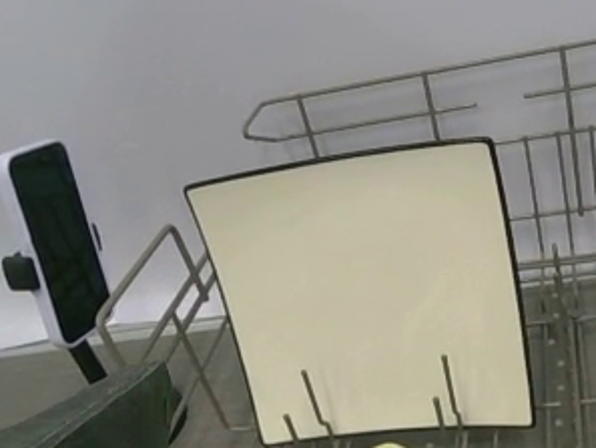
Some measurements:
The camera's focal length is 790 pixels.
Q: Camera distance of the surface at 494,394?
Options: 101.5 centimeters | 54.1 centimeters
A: 54.1 centimeters
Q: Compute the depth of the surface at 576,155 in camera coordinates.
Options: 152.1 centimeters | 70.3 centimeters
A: 70.3 centimeters
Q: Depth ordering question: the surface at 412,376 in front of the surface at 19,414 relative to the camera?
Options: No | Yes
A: Yes
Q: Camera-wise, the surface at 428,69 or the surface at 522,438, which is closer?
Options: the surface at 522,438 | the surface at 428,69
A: the surface at 522,438
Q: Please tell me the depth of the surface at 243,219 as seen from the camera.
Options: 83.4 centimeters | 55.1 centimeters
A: 55.1 centimeters
